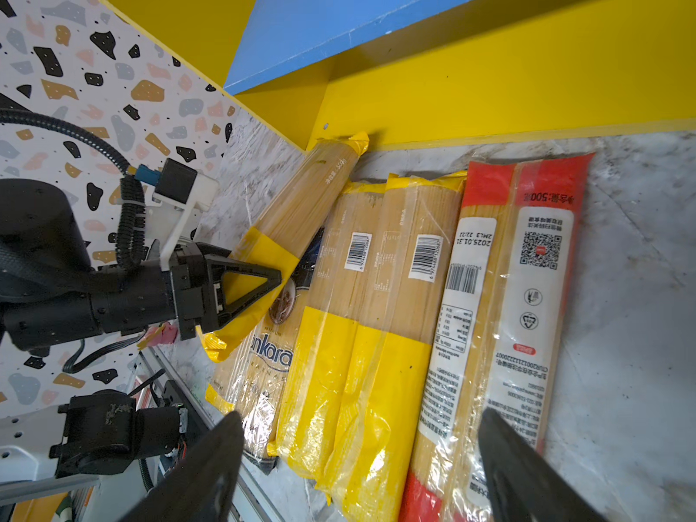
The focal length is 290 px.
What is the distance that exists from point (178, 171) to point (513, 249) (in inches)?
10.97

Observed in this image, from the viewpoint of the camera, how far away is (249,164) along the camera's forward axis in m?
0.591

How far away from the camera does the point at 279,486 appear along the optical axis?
32.9 centimetres

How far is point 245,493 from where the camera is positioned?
363 mm

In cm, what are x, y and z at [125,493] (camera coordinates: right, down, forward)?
(-40.8, 40.0, 56.2)

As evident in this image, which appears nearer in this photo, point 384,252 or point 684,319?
point 684,319

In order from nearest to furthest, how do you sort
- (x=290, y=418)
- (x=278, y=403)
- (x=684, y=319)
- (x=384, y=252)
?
1. (x=684, y=319)
2. (x=384, y=252)
3. (x=290, y=418)
4. (x=278, y=403)

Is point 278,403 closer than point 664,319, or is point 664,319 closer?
point 664,319

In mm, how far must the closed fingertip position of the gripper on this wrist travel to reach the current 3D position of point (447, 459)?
148

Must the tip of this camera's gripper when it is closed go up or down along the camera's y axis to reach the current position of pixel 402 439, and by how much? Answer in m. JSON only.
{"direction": "down", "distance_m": 0.076}

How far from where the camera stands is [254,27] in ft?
1.114

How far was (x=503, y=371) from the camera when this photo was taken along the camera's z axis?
19.1 centimetres

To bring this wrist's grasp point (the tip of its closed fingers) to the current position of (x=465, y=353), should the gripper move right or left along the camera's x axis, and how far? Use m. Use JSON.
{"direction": "right", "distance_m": 0.083}

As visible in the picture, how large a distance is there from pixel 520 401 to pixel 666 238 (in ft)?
0.433

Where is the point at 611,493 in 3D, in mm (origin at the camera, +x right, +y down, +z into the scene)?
(152, 126, 163)

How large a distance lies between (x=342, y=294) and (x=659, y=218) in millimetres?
249

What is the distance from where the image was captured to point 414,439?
0.736 feet

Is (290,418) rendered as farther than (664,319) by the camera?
Yes

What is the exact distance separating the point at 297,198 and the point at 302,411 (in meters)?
0.209

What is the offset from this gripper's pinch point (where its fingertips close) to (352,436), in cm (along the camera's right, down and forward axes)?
(0.1, 8.7, 15.2)

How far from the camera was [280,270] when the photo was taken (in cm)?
33.1

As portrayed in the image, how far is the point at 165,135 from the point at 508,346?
30.50 inches

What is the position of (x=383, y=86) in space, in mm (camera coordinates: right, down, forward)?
(46, -208, 369)

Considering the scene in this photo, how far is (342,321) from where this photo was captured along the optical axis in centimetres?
29.8

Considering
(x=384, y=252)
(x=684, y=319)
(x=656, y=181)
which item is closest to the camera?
(x=684, y=319)

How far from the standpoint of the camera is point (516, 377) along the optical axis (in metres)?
0.187

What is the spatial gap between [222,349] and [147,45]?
665 mm
